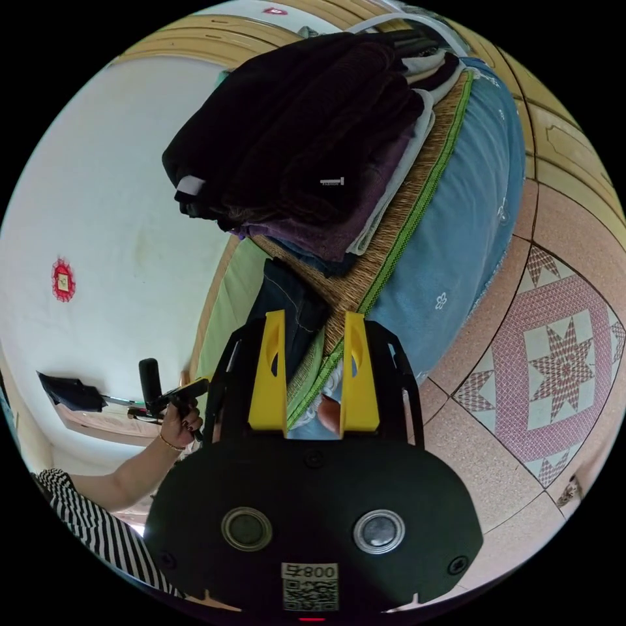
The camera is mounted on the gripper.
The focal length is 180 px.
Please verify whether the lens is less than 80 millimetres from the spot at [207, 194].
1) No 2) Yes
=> 1
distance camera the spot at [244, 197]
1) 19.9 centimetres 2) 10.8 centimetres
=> 1
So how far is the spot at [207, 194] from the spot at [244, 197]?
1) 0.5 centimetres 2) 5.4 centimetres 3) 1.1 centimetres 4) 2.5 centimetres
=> 2
